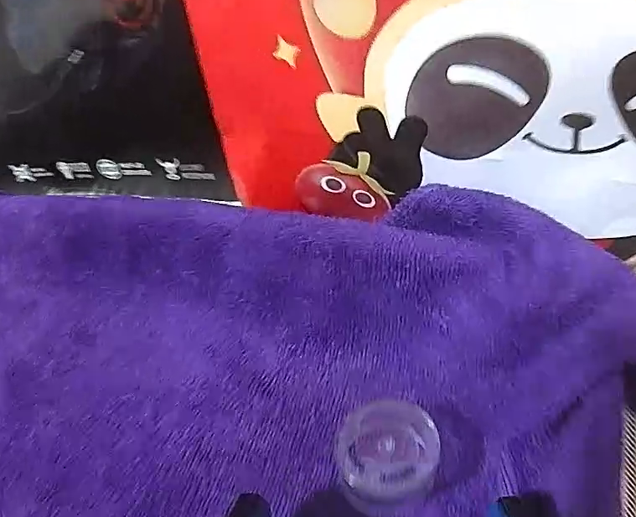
- How far does the surface at 530,465 lie from the point of view of this shot?
1. 11.8 cm 2. 6.8 cm
- 1. 11.8 cm
- Estimate the real-world distance between the surface at 396,266 and the surface at 88,93.
1. 8.2 cm 2. 15.0 cm
- 2. 15.0 cm
- Order the surface at 88,93 and the surface at 396,266 by distance to the camera: which is closest?
1. the surface at 88,93 2. the surface at 396,266
- 2. the surface at 396,266
- How much is the distance from the surface at 530,465 to the surface at 203,488?
1. 5.1 cm 2. 9.2 cm 3. 2.8 cm
- 2. 9.2 cm
